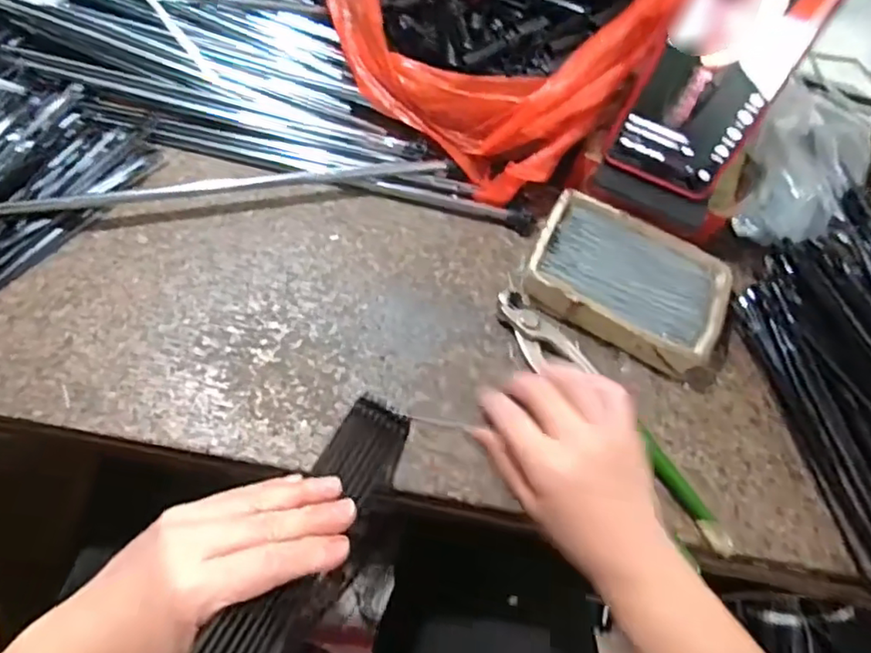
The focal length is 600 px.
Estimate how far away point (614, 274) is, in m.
0.412
